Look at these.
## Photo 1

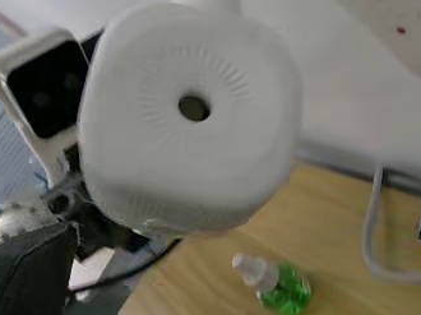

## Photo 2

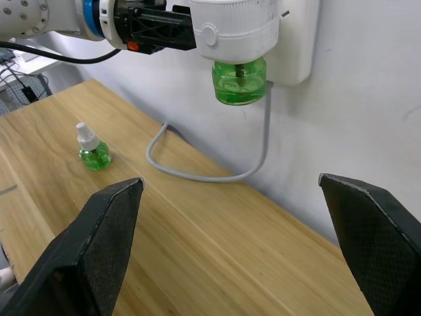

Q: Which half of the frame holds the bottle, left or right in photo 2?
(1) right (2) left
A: (2) left
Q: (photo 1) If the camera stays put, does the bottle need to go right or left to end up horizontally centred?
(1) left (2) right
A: (1) left
